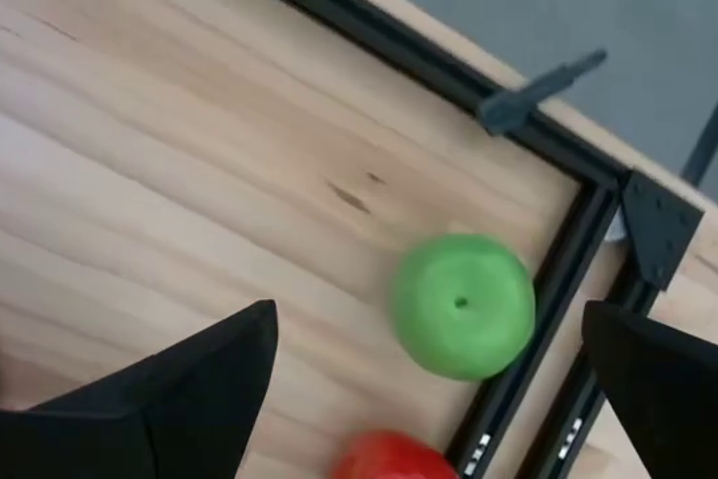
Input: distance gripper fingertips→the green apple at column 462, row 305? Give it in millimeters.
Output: I estimate 111 mm.
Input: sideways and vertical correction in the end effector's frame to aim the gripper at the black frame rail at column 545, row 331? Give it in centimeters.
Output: It's 8.7 cm to the right and 9.6 cm down in the gripper's frame.
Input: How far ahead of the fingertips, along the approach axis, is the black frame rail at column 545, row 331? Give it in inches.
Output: 5.6 in.
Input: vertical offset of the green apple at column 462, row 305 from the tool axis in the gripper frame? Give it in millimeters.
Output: In the tool frame, the vertical correction needed to align with the green apple at column 462, row 305 is 51 mm down.
